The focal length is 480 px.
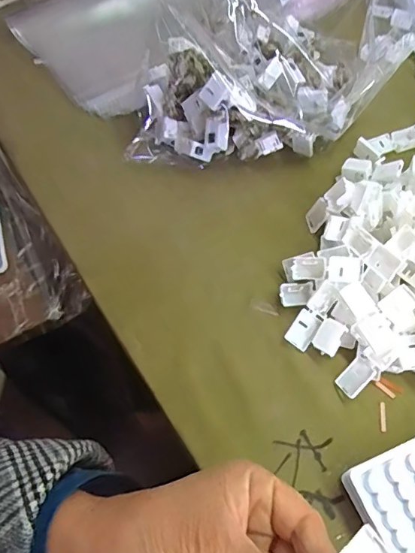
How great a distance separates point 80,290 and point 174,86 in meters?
0.197

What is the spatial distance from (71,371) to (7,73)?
666 mm

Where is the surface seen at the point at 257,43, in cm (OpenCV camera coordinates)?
(5.3, -22.2, 47.4)

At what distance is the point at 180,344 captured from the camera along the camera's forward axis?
363 mm

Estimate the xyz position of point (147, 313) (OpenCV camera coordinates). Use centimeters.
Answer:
(-4.3, 3.2, 37.8)

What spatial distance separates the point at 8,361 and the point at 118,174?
27.03 inches

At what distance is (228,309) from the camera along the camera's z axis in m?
0.378

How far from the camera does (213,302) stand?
0.383 m

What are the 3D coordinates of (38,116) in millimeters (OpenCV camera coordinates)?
(-152, -146, 481)

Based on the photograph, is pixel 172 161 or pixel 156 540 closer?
pixel 156 540

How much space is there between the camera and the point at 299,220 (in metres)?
0.415

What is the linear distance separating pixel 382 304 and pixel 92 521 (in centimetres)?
24.0

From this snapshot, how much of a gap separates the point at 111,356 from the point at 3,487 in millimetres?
790

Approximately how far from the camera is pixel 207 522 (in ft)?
0.688

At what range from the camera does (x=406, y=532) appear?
10.71 inches

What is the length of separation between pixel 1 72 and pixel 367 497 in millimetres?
516

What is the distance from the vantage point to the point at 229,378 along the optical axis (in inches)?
13.70

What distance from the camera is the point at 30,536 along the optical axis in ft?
0.756

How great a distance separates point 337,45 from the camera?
0.491 meters
